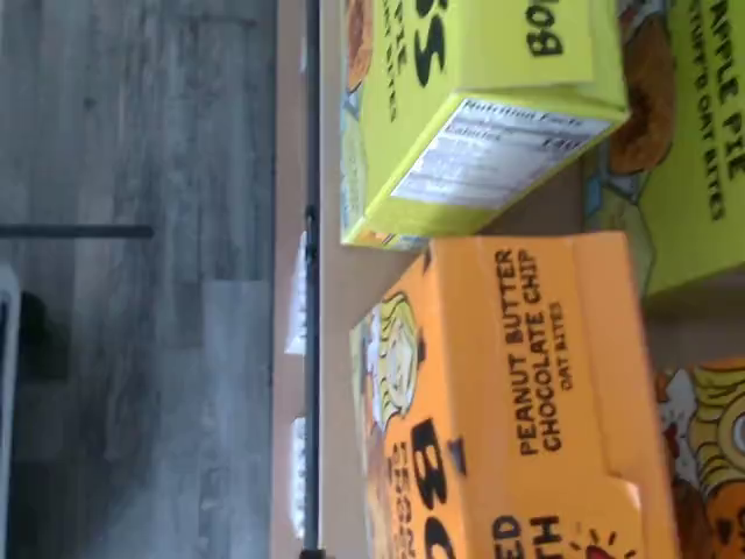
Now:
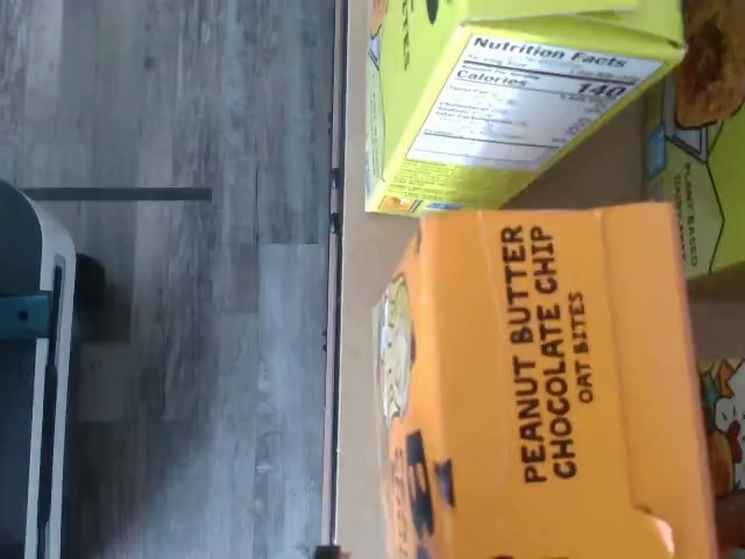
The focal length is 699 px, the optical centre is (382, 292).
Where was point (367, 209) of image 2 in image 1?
[343, 241]
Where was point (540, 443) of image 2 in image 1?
[532, 422]
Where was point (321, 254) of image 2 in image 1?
[266, 291]
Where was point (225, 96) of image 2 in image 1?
[168, 135]
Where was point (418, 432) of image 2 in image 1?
[428, 420]
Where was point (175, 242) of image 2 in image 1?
[116, 279]
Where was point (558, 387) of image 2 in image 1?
[544, 377]
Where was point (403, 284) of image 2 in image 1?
[403, 301]
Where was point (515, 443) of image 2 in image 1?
[512, 423]
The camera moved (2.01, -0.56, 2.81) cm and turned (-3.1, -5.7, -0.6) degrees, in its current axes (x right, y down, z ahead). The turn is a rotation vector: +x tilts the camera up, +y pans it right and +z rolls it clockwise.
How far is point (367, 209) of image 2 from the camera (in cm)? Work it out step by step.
Match in image 1: (343, 241)
Lens distortion: small
Corrected for the turn = (343, 241) rotated by (3.1, 5.7, 0.6) degrees = (413, 203)
Parallax in x = 413 − 367 = 46 px
Pixels from centre = 413 − 382 = 31 px
Depth = (focal length × move right − pixels from centre × move ahead) ÷ parallax = (699 × 2.01 − 31 × 2.81) ÷ 46 = (1404.99 − 87.11) ÷ 46 = 1317.88 ÷ 46 = 28.6 cm
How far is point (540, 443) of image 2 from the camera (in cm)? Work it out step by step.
Match in image 1: (532, 422)
Lens distortion: small
Corrected for the turn = (532, 422) rotated by (3.1, 5.7, 0.6) degrees = (604, 388)
Parallax in x = 604 − 540 = 64 px
Pixels from centre = 604 − 382 = 222 px
Depth = (focal length × move right − pixels from centre × move ahead) ÷ parallax = (699 × 2.01 − 222 × 2.81) ÷ 64 = (1404.99 − 623.82) ÷ 64 = 781.17 ÷ 64 = 12.2 cm
